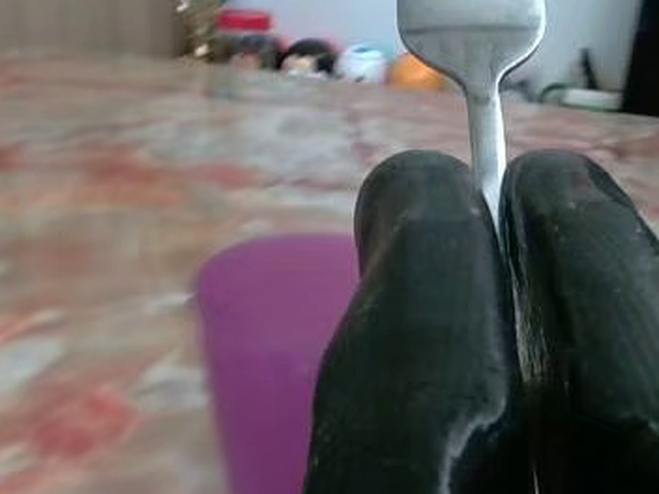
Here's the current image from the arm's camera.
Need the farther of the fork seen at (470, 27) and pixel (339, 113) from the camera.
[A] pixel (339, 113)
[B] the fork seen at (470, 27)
A
